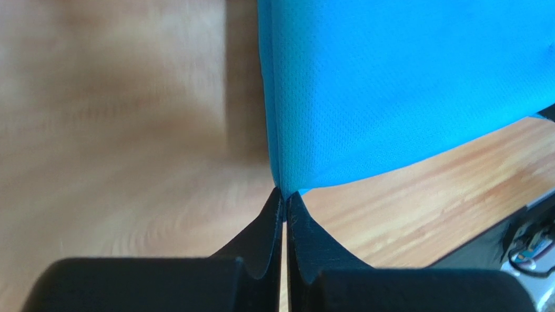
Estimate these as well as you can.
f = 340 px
> So how far away from us is point (264, 141) in this picture, in centimeters?
15.0 cm
> Tell me the distance between point (89, 181) and point (190, 250). [centimeters]
5.9 cm
> Are the camera and point (89, 181) separated by more than 7 cm? (yes/no)
yes
> For this image, determine the depth of point (190, 250). [centimeters]
16.2 cm
> is point (106, 73) more distant from the lens than point (506, 73)
(yes/no)
no
> Would point (2, 268) be more than 5.8 cm from the camera in this shot? (yes/no)
yes
